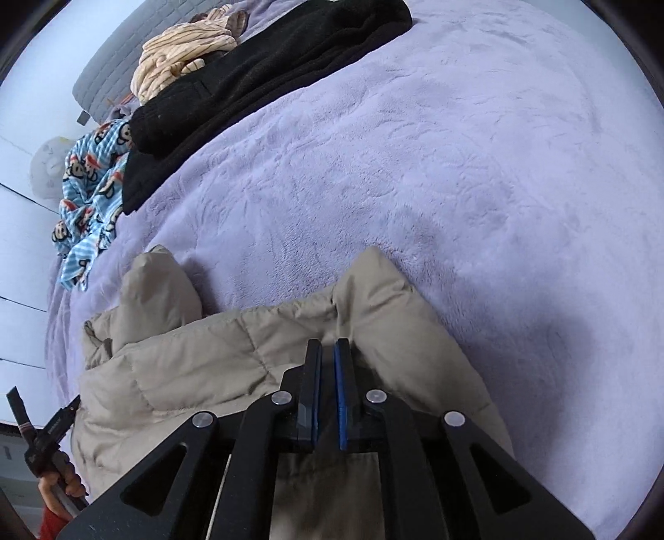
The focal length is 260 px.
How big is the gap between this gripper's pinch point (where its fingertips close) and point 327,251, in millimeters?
60

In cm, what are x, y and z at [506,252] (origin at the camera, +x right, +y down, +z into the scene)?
(9.3, -1.6, 10.5)

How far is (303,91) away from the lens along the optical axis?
216mm

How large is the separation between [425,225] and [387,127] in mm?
86

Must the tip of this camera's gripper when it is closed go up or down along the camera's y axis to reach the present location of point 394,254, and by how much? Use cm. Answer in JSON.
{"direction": "up", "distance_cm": 5.3}

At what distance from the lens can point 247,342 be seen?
12.6 centimetres

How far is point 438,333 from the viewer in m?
0.102

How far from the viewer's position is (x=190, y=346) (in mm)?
122

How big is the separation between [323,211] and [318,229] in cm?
1.3

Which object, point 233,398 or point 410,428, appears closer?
point 410,428

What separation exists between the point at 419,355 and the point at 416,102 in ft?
0.597

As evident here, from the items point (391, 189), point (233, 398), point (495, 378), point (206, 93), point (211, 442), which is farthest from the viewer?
point (206, 93)

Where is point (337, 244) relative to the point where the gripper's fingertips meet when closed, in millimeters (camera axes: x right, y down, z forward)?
(7, -60, 20)

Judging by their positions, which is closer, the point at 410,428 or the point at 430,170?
the point at 410,428

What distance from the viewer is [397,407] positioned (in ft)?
0.234

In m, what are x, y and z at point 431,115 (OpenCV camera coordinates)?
(0.078, -0.122, 0.144)

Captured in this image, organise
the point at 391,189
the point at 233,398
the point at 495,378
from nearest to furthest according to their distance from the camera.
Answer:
the point at 495,378 < the point at 233,398 < the point at 391,189

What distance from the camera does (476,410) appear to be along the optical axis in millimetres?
82

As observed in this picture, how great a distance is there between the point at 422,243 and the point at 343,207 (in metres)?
0.054

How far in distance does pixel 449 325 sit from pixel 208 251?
0.184m

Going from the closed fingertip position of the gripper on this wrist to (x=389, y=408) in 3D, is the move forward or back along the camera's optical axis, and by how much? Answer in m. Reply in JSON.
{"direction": "back", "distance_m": 0.058}

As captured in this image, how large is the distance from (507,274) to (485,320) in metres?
0.026

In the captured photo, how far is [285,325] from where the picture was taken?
0.420 ft

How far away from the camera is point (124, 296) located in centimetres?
13.6

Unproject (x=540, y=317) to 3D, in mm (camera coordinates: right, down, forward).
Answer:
(104, 16, 90)

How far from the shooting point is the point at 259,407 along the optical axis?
72 mm
